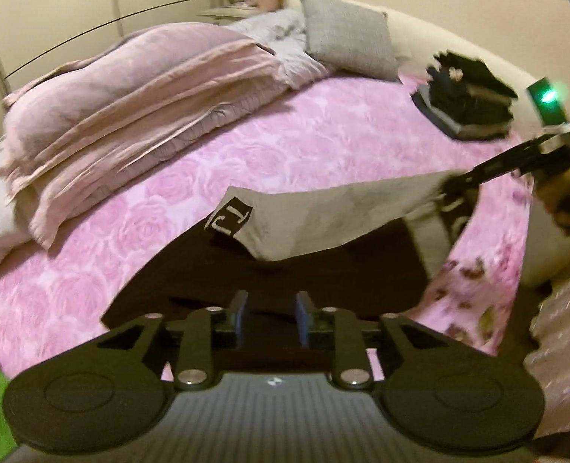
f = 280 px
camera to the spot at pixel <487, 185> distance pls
Its depth is about 25.3 inches.
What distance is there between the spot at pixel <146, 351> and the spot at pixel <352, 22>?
approx 47.1 inches
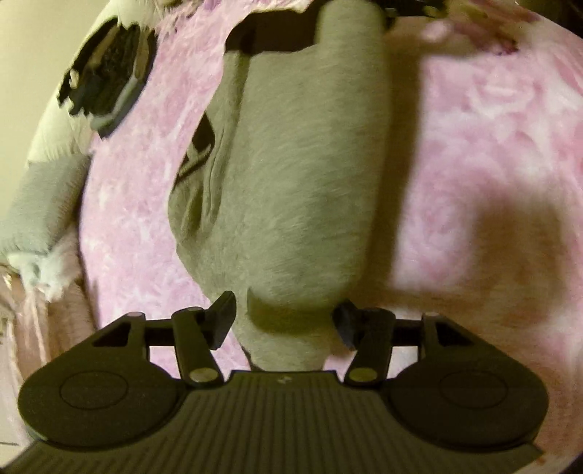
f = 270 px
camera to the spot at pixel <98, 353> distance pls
Its depth is about 2.4 inches.
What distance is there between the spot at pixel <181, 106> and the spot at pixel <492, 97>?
approx 18.0 inches
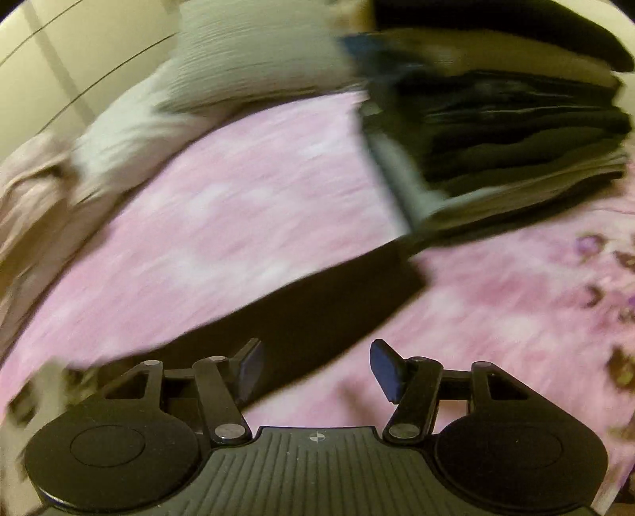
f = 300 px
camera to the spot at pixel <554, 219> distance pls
Its depth is about 8.8 inches.
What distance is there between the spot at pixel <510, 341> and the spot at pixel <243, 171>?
approx 14.5 inches
